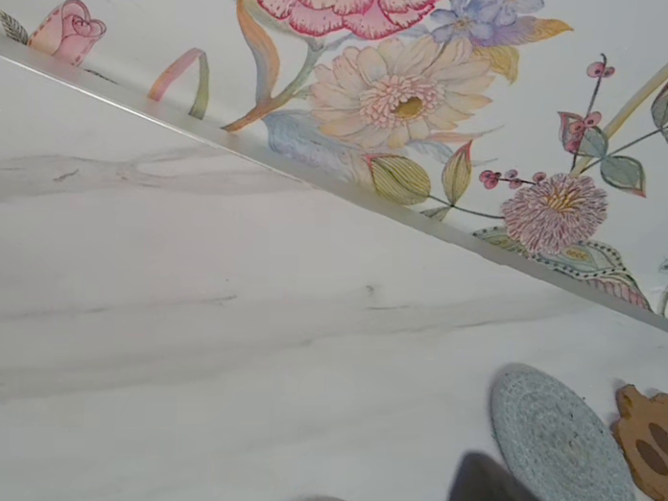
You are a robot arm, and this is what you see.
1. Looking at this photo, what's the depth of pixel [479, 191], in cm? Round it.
around 64 centimetres
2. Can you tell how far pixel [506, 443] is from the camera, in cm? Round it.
around 51 centimetres
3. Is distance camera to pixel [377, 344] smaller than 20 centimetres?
no
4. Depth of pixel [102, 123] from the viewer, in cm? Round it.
around 45 centimetres
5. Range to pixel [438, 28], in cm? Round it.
around 51 centimetres
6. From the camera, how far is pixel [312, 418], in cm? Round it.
around 42 centimetres
